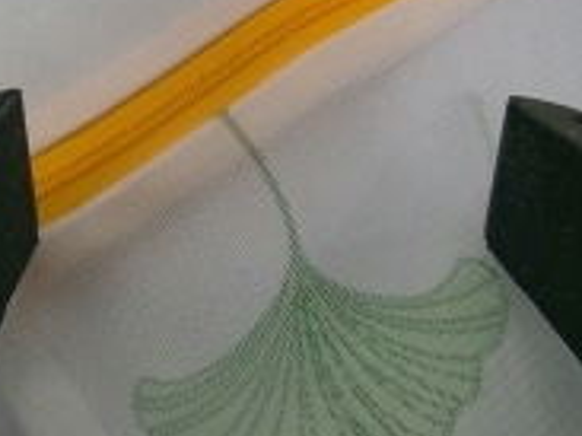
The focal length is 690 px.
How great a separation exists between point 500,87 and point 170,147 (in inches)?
2.45

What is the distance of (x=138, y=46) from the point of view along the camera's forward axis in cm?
13.2

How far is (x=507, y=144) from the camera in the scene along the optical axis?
99mm

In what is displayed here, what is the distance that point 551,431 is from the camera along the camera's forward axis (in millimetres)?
112

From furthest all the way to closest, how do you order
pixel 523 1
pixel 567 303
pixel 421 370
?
pixel 523 1 → pixel 421 370 → pixel 567 303

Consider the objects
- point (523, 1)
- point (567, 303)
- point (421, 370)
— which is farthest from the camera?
point (523, 1)

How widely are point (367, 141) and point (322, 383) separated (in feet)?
0.141

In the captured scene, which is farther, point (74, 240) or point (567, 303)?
point (74, 240)

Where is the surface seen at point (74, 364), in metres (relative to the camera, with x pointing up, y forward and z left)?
(-0.024, 0.112, 0.035)

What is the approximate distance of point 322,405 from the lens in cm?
11.1

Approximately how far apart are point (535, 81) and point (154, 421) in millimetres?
91

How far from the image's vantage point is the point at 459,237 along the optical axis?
0.117 meters

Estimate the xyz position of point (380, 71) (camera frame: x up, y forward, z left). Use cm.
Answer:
(2.8, 13.1, -1.7)

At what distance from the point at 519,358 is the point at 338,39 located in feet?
0.213

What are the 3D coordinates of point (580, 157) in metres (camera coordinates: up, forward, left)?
(0.008, 0.087, -0.035)

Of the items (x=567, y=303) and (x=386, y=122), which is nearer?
(x=567, y=303)

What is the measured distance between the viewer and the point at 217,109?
126 mm

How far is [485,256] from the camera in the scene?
0.367 ft

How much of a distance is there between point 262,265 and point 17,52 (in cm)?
6.6

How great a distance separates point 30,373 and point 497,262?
7.6 cm

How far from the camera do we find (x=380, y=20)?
0.135 m

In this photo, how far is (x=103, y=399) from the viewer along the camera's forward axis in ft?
0.362

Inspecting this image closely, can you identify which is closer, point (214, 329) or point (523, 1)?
point (214, 329)
